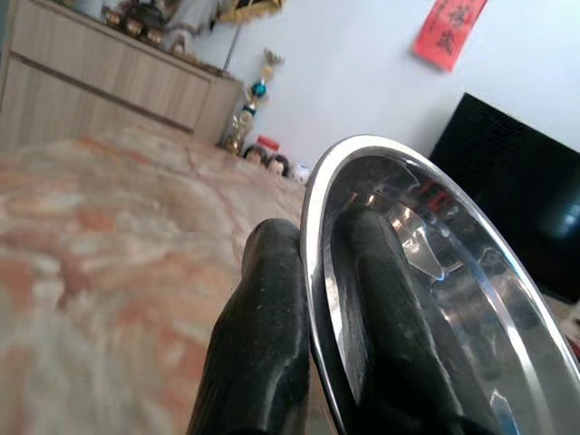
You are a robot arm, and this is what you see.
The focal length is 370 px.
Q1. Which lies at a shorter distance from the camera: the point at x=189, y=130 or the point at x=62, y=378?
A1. point at x=62, y=378

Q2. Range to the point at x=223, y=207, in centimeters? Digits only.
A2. 64.5

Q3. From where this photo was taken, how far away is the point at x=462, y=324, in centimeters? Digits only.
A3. 17.2

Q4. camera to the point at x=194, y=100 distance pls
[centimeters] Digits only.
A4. 110.4

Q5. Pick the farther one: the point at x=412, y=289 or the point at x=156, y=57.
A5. point at x=156, y=57

